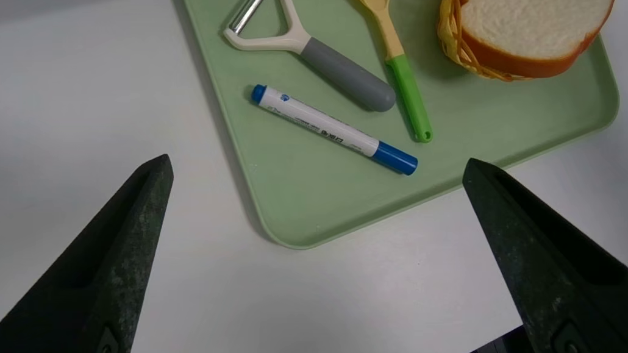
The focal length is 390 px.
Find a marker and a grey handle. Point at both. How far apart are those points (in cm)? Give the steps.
Marker: at (271, 99), depth ~ 29.8 cm
Grey handle: at (350, 76), depth ~ 31.3 cm
Difference across the image ~ 6.6 cm
Depth difference = 31.3 - 29.8 = 1.5 cm
Straight-line distance = sqrt(difference across the image**2 + depth difference**2) = sqrt(6.6**2 + 1.5**2) = 6.8 cm
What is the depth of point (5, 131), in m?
0.269
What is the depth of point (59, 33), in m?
0.281
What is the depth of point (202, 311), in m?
0.292
